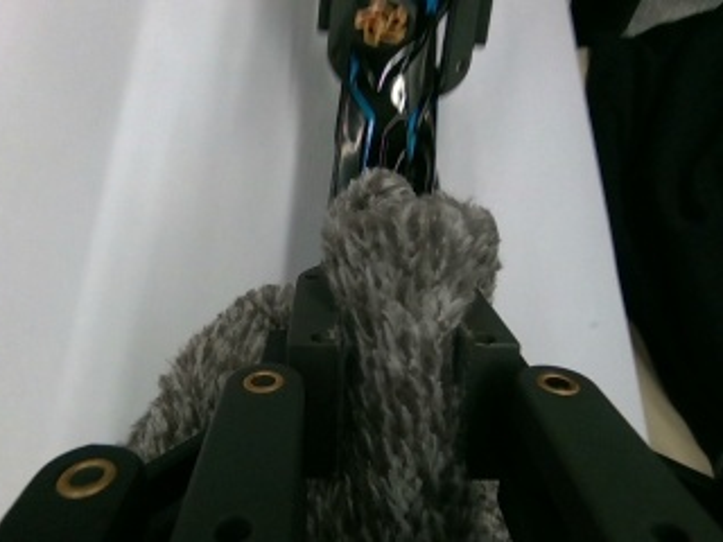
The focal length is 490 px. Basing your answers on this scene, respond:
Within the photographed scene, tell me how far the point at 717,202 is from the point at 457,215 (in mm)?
256

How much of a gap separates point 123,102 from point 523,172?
179 mm

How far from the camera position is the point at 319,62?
227 mm

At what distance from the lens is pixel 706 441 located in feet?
0.926

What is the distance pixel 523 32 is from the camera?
0.791ft

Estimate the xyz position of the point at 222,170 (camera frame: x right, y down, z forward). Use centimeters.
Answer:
(-6.0, -4.3, 20.6)

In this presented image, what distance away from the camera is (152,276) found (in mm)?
190

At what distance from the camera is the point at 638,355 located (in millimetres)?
296

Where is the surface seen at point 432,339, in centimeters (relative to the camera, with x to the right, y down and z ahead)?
(1.1, 1.1, 7.9)

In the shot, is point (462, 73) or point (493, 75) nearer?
point (462, 73)

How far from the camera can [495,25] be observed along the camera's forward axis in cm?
24.1

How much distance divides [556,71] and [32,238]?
244 mm

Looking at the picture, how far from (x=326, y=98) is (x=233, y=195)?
0.062 meters

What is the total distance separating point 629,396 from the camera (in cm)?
19.0

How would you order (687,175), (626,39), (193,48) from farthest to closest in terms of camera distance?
(626,39) > (687,175) > (193,48)

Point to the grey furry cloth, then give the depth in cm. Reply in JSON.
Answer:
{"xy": [405, 260], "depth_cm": 8.3}

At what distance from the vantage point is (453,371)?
0.080 m

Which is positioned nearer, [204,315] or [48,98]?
[204,315]
